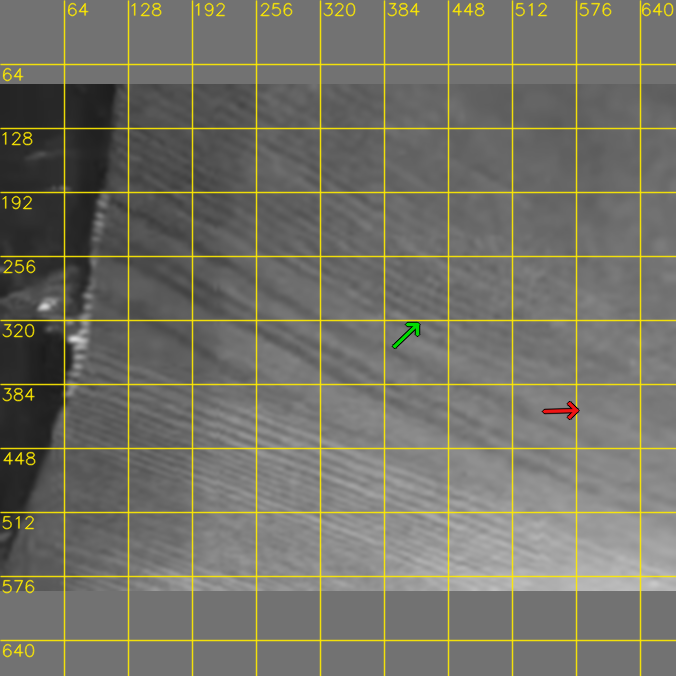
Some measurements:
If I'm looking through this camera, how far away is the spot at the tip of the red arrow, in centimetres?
21.7
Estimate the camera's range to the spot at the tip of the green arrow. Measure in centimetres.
20.5
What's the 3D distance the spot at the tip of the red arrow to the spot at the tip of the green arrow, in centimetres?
4.8
